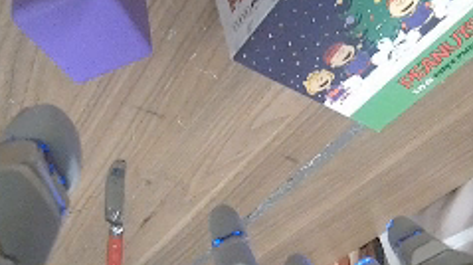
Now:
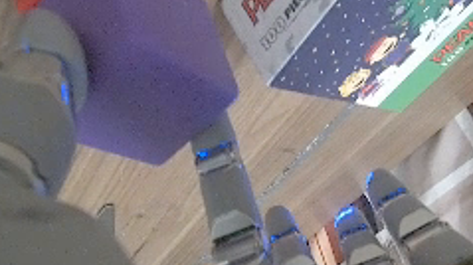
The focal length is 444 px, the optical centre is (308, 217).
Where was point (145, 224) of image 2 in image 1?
[153, 193]
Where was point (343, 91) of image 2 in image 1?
[308, 88]
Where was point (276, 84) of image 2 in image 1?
[239, 59]
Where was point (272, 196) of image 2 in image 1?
[278, 205]
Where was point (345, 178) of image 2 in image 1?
[356, 211]
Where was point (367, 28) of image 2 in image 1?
[320, 29]
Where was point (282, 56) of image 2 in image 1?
[243, 36]
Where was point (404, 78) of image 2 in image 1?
[373, 93]
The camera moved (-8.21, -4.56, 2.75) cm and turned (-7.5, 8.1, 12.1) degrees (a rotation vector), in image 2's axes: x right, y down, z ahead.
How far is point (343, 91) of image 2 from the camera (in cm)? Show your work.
Match in image 1: (308, 88)
Lens distortion: small, but non-square pixels can throw off triangulation
Depth ~ 25.6 cm
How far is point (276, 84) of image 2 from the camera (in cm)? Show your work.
Match in image 1: (239, 59)
Lens distortion: small, but non-square pixels can throw off triangulation
Depth ~ 21.3 cm
